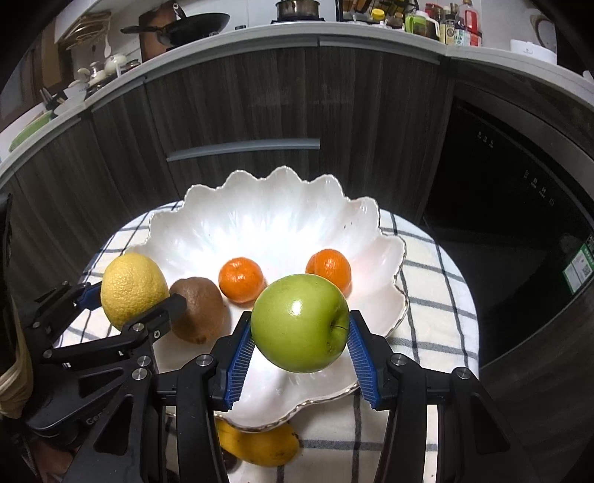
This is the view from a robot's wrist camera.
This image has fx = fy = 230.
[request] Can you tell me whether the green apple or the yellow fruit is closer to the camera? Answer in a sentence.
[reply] From the camera's viewpoint, the closer of the green apple and the yellow fruit is the green apple.
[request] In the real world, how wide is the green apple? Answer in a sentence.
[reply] In reality, the green apple is 4.5 cm wide.
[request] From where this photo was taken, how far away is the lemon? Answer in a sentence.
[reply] From the viewpoint of this photo, the lemon is 11.3 cm away.
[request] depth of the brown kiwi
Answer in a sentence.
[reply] In this image, the depth of the brown kiwi is roughly 17.8 cm.
